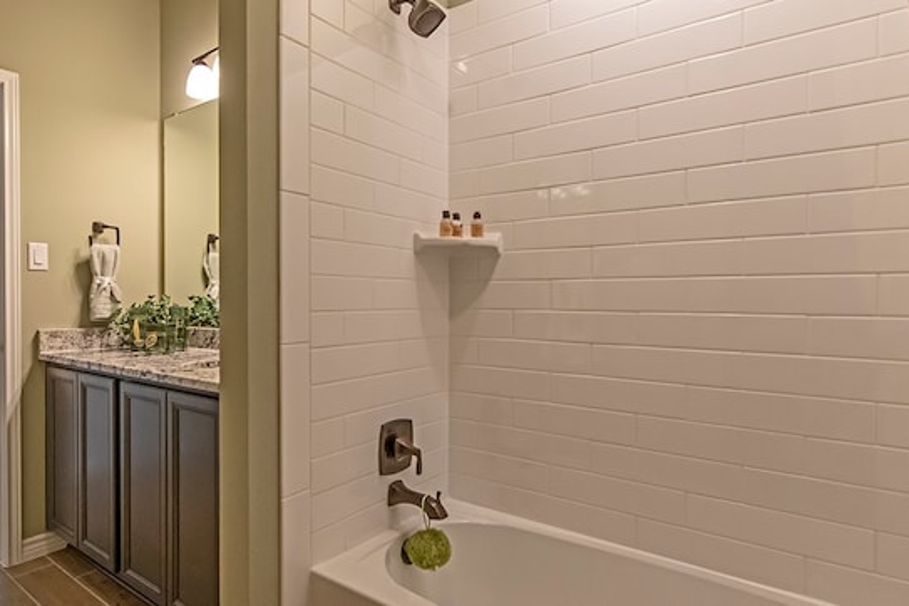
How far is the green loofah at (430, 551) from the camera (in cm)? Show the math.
Endpoints: (402, 549), (452, 549)
Actual size ≈ 13.2 cm
Apparent size = 452 - 402 = 50 px
Focal length ≈ 560 px
Depth = focal length * actual size / apparent size = 560 * 13.2 / 50 = 147.8 cm
